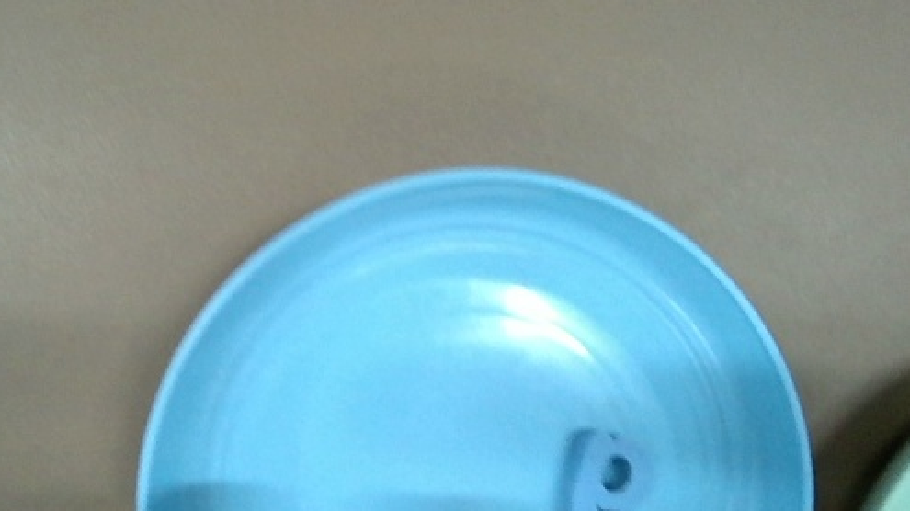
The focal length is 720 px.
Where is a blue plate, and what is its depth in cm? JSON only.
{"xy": [484, 364], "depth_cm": 22.0}
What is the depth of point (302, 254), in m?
0.20
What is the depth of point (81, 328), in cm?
22.1
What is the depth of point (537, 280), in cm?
21.7
